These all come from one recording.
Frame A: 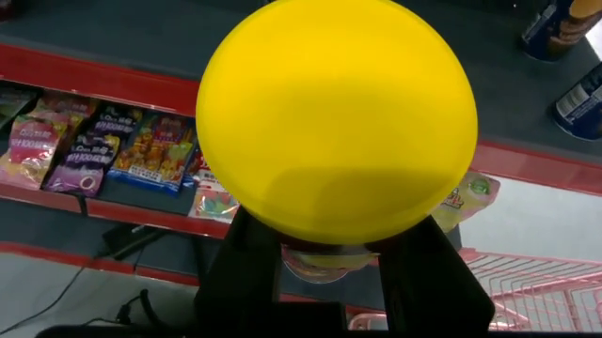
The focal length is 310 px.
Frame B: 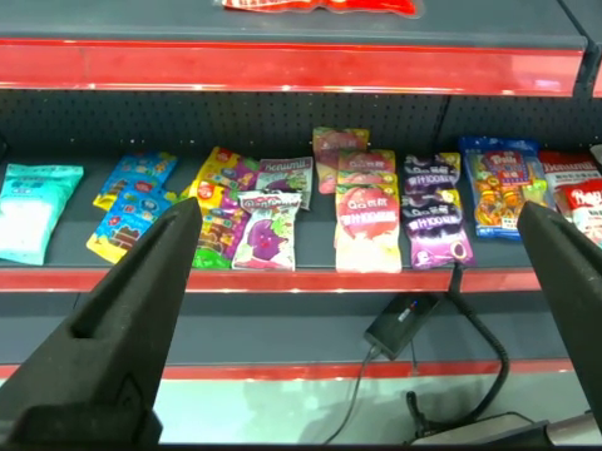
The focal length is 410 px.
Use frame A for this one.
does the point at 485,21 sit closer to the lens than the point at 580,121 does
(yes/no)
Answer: No.
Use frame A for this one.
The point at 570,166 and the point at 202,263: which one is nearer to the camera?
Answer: point at 570,166
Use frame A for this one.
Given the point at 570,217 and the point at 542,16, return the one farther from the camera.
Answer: point at 570,217
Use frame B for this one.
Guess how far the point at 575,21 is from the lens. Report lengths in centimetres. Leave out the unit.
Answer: 37.5
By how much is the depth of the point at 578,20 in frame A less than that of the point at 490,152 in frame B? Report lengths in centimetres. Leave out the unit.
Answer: 35.7
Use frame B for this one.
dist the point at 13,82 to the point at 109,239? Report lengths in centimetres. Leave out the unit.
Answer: 36.9
